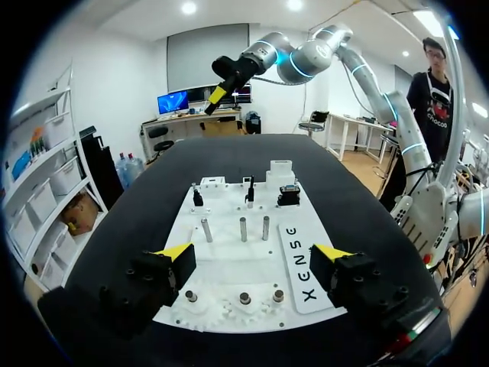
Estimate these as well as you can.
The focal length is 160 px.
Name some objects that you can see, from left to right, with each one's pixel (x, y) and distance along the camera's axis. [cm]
1. water bottle: [121, 168], 143.7 cm
2. black office chair: [160, 147], 186.7 cm
3. computer monitor: [177, 101], 244.8 cm
4. metal peg: [205, 224], 19.9 cm
5. white plastic gear: [209, 311], 12.7 cm
6. white assembly board: [252, 274], 17.6 cm
7. metal peg: [266, 225], 20.5 cm
8. black office chair: [316, 123], 226.2 cm

